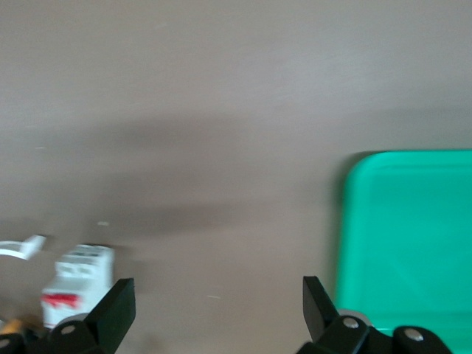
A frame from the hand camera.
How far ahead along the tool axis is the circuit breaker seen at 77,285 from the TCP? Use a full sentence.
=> The fingertips would come level with the circuit breaker seen at 77,285 after a forward move of 4.5 inches.
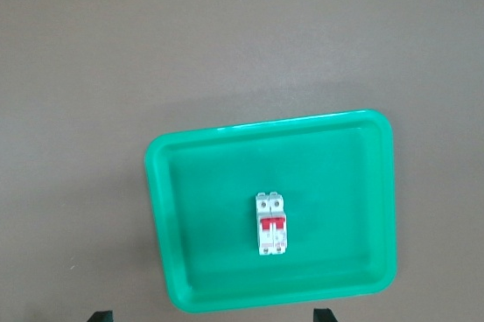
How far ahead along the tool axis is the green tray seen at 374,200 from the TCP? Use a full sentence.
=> The fingertips would come level with the green tray seen at 374,200 after a forward move of 12.6 inches.
